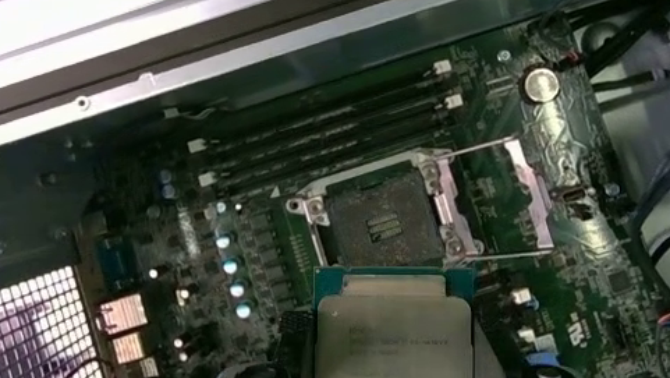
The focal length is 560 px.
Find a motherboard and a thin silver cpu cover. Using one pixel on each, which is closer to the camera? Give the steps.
Motherboard: pixel (464, 152), depth ≈ 32.6 cm
Thin silver cpu cover: pixel (393, 353), depth ≈ 15.0 cm
Compare the depths: 15.0 < 32.6
Closer to the camera: thin silver cpu cover
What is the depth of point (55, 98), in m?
0.183
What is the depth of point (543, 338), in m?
0.319
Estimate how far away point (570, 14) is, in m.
0.345
